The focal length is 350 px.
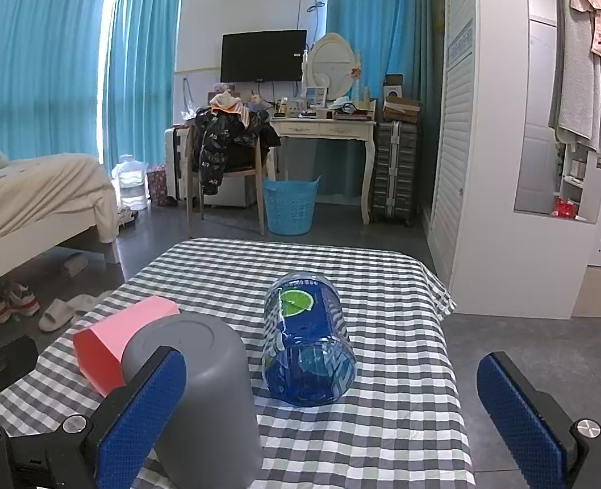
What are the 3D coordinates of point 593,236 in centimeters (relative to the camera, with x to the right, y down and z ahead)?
(116.8, -3.8, 104.3)

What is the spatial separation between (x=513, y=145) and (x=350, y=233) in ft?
4.22

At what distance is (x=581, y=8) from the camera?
2.337ft

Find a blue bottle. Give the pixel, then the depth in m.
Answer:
[308, 345], 0.232 m

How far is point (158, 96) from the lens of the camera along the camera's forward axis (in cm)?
312.7

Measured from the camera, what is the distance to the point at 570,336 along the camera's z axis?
108.1 cm

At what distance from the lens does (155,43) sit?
295.6 cm

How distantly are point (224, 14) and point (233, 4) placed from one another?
0.409ft

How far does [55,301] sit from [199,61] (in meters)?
2.49

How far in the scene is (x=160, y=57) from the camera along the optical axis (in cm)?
299.6

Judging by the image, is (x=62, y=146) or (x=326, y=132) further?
(x=62, y=146)

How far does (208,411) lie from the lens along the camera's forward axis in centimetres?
15.1

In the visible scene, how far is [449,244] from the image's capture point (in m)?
1.35

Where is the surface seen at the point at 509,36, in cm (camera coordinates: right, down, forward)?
(71.1, -73.8, 90.6)

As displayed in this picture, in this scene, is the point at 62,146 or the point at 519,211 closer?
the point at 519,211

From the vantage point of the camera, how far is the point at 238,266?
1.632 ft

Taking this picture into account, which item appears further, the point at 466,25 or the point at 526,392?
the point at 466,25

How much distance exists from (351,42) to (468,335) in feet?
7.68
